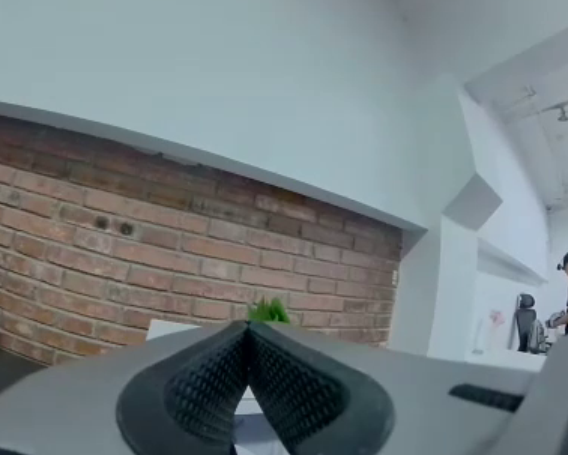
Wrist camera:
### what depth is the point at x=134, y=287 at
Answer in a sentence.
Relative to the camera, the point at x=134, y=287 sits at a depth of 51.5 centimetres.

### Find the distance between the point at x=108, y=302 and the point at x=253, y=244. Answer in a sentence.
Taking depth into account, the point at x=108, y=302 and the point at x=253, y=244 are 44.5 centimetres apart.

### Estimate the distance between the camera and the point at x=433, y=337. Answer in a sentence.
The image puts the point at x=433, y=337 at a depth of 79.9 centimetres.

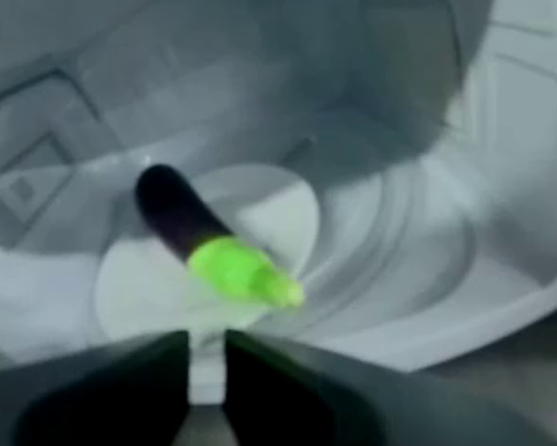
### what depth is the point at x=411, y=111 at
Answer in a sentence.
Relative to the camera, the point at x=411, y=111 sits at a depth of 18.5 centimetres.

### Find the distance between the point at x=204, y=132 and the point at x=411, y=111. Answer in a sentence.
Taking depth into account, the point at x=204, y=132 and the point at x=411, y=111 are 22.3 centimetres apart.

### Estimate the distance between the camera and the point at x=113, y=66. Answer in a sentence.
The image puts the point at x=113, y=66 at a depth of 24.0 centimetres.

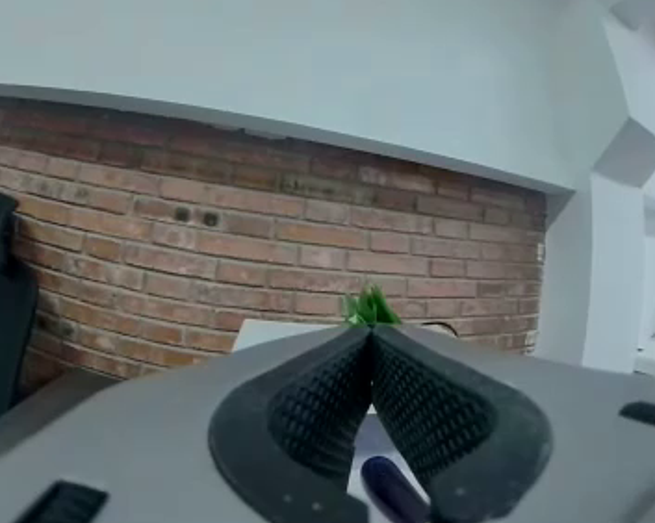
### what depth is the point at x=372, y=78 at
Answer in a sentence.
Relative to the camera, the point at x=372, y=78 sits at a depth of 55.1 centimetres.

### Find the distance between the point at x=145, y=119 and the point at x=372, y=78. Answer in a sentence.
Taking depth into account, the point at x=145, y=119 and the point at x=372, y=78 are 58.3 centimetres apart.

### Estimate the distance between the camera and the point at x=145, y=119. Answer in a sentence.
The image puts the point at x=145, y=119 at a depth of 60.3 centimetres.

